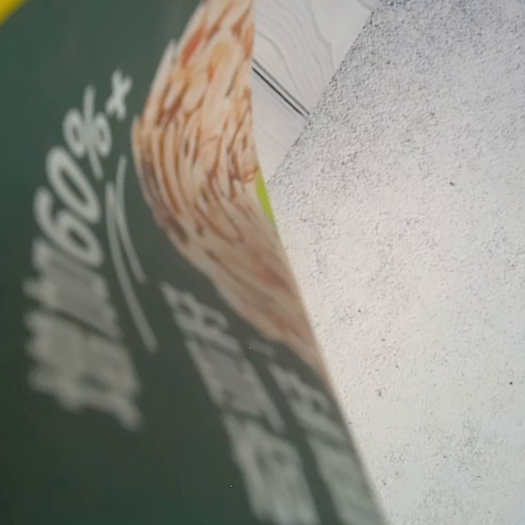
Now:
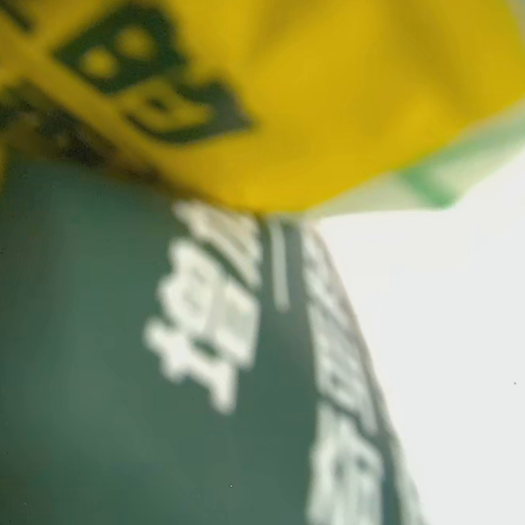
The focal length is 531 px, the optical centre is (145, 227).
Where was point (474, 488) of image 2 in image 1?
[468, 487]
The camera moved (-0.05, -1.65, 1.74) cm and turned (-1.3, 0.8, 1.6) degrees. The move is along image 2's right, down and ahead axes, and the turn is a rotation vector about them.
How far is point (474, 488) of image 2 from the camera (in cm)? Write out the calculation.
In image 1: (468, 487)
Lens distortion: small, but non-square pixels can throw off triangulation
Depth by eye ≈ 48.5 cm
